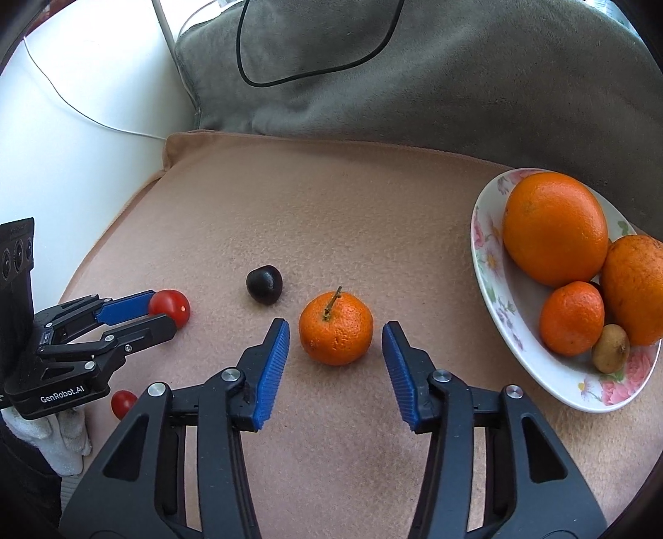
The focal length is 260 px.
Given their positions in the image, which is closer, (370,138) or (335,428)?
(335,428)

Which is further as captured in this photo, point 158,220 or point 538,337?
point 158,220

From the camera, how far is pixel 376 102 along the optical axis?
0.574ft

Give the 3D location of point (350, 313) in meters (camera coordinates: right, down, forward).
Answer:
(0.008, 0.023, 0.114)

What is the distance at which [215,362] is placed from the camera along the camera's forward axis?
0.453ft

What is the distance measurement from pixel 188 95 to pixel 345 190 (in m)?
0.338

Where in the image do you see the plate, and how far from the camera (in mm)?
(487,265), 115 mm

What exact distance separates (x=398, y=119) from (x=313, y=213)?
0.347 ft

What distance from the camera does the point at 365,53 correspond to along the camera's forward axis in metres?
0.153

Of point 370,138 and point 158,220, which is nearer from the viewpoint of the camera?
point 370,138

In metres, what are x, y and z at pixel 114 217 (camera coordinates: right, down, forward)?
(-0.327, -0.065, 0.275)

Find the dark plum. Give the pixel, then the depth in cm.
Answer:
(264, 285), 15.1 cm

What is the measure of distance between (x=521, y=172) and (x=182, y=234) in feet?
0.989

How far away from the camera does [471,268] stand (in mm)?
142

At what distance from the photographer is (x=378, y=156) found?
0.716 feet

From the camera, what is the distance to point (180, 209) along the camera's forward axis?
24.8cm

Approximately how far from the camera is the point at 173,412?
2.27 inches

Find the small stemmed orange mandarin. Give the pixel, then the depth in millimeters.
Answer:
(336, 328), 110 millimeters

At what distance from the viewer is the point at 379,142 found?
21.7 cm

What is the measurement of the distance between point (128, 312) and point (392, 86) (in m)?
0.270
